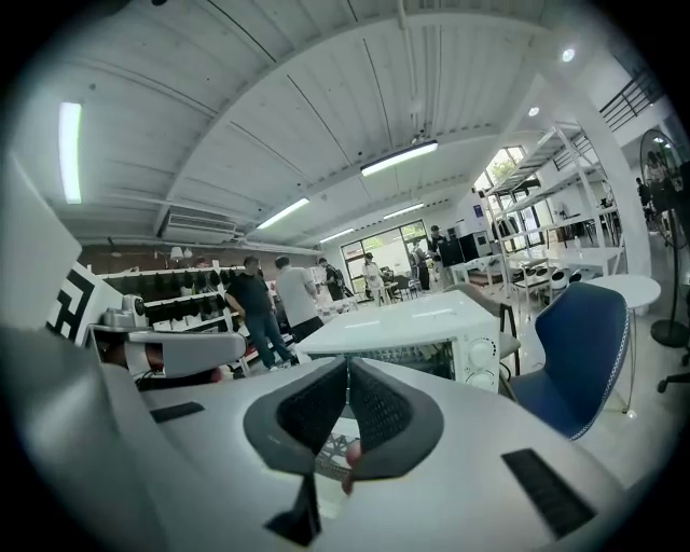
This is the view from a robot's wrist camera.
From where this photo was taken, how far away is the surface at [221, 344]? Don't use digits.
=> eleven centimetres
What's the depth of the surface at [481, 164] in this frame? Don't use digits.
=> two hundred seventy-four centimetres
Camera distance of the surface at [362, 141]? Don't use digits.
=> one hundred ninety-eight centimetres
For this image, determine the depth of the surface at [272, 156]. Don't use digits.
=> one hundred eighty-one centimetres
How far is the surface at [374, 175] from where the picture was taken? Don't use digits.
=> two hundred ninety-three centimetres
